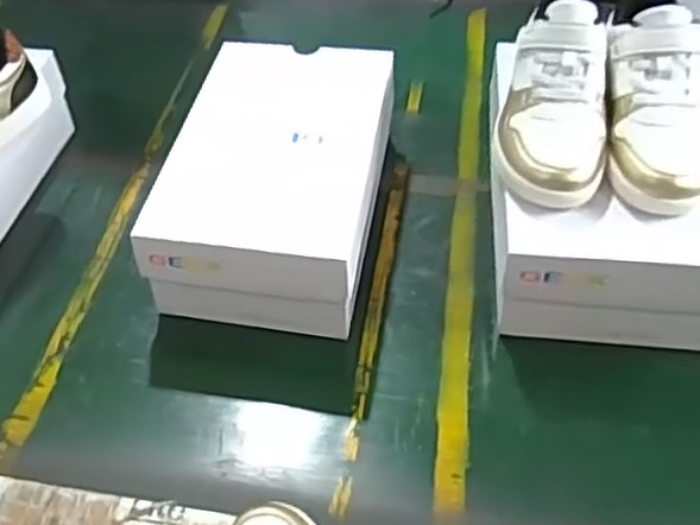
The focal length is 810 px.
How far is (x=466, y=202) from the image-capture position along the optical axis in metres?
0.858

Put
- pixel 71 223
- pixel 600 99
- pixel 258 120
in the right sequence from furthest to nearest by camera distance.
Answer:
pixel 71 223, pixel 258 120, pixel 600 99

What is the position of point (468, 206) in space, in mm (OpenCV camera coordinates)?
(122, -60, 854)

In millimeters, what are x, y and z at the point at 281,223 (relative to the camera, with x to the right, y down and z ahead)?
(-59, -33, 686)

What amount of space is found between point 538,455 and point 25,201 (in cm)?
58.2

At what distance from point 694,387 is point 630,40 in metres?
0.296

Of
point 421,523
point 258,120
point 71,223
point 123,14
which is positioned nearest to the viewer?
point 421,523

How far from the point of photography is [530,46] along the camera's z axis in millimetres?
723

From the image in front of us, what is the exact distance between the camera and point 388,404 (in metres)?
0.689

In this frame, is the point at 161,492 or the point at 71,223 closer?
the point at 161,492

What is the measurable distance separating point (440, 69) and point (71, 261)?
1.675 ft

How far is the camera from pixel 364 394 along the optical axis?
0.696 metres

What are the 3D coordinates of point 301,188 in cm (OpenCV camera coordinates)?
(-4.4, -6.6, 71.4)

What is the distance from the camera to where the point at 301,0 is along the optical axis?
1133 mm

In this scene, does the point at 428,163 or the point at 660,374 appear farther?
the point at 428,163

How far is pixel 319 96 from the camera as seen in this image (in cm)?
79.8

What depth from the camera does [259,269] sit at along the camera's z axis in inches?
26.27

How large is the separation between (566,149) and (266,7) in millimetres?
605

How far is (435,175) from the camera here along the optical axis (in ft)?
2.902

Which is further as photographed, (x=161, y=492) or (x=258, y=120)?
(x=258, y=120)

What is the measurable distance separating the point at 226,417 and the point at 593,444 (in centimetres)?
29.2

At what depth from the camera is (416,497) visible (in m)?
0.636

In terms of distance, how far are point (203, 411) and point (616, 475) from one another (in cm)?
32.8
